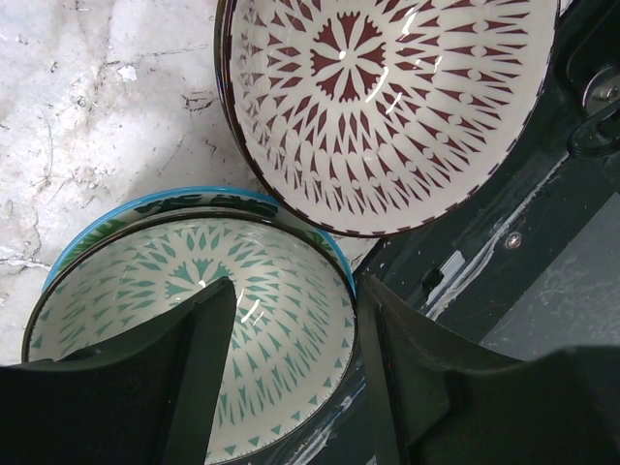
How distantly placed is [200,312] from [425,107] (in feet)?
0.41

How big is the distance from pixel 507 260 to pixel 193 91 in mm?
219

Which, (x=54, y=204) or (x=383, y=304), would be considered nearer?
(x=383, y=304)

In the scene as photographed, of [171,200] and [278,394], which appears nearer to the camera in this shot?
[171,200]

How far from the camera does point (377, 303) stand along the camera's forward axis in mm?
109

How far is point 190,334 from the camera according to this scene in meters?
0.09

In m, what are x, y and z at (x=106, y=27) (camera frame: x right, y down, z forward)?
(-0.082, -0.083, 0.148)

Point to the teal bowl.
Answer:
[195,263]

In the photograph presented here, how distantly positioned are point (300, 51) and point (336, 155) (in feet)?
0.14

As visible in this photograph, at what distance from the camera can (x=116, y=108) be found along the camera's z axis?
16.0 cm

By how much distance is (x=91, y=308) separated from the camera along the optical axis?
144mm

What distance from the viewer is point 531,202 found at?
240mm

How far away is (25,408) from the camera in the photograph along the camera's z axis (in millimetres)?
44

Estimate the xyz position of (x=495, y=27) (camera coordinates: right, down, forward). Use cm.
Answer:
(6.7, -7.7, 13.8)

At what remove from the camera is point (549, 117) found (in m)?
0.22

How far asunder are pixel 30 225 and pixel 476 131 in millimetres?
198

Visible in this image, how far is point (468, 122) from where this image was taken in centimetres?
15.4

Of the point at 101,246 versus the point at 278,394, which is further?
the point at 278,394
